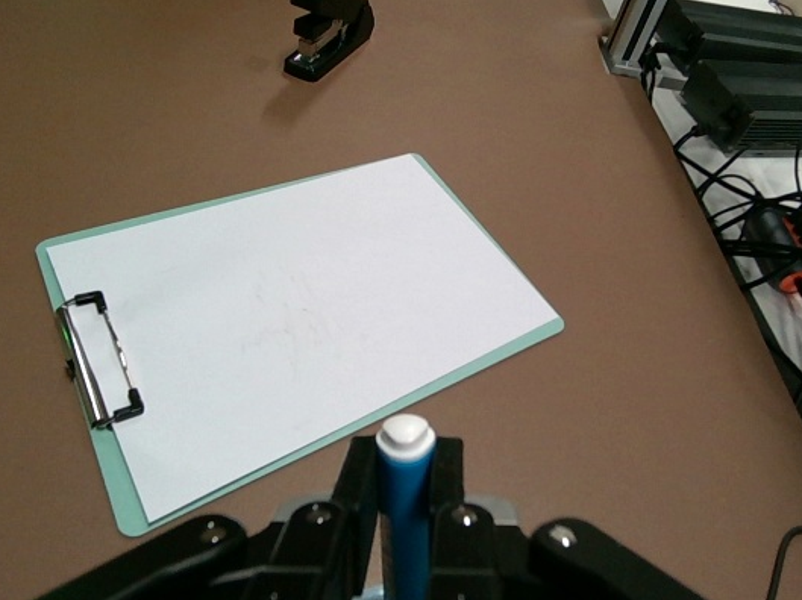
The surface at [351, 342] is 0.0 inches above the table.
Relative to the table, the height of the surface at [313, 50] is 1.0 inches.
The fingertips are 6.8 inches off the table.
